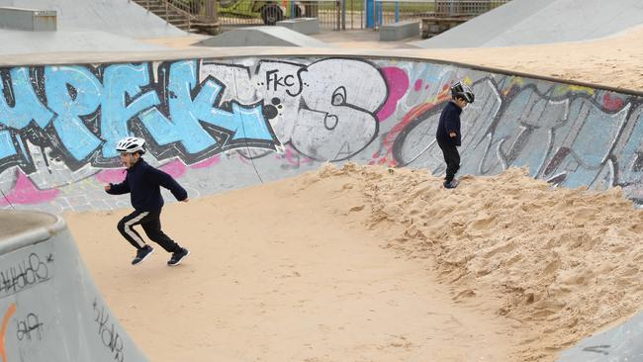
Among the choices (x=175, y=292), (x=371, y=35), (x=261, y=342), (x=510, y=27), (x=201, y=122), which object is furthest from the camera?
(x=371, y=35)

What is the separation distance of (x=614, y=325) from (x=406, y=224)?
4.72 metres

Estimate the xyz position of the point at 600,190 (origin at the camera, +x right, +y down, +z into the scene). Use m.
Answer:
(3.03, 0.10, 10.30)

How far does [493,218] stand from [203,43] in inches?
560

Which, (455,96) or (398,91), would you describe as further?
(398,91)

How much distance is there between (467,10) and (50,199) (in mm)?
16431

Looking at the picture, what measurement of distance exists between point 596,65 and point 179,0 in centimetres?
1819

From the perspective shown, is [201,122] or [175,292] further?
[201,122]

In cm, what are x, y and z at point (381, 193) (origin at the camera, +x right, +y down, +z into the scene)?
(82, 17, 1295)

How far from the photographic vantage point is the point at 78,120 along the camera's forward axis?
47.2 feet

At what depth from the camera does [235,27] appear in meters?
31.3

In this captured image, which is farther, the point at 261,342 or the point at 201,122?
the point at 201,122

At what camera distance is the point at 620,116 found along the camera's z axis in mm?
10969

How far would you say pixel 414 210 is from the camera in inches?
467

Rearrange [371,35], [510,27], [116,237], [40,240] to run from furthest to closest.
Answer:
1. [371,35]
2. [510,27]
3. [116,237]
4. [40,240]

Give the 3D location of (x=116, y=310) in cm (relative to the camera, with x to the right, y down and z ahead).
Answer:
(-209, 132, 968)

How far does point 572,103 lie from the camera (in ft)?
39.2

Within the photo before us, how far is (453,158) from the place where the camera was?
11633 millimetres

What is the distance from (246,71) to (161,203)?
225 inches

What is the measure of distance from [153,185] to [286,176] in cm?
479

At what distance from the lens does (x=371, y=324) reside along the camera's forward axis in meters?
8.98

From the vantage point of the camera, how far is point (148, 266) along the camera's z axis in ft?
36.3

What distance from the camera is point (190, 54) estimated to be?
52.7 ft
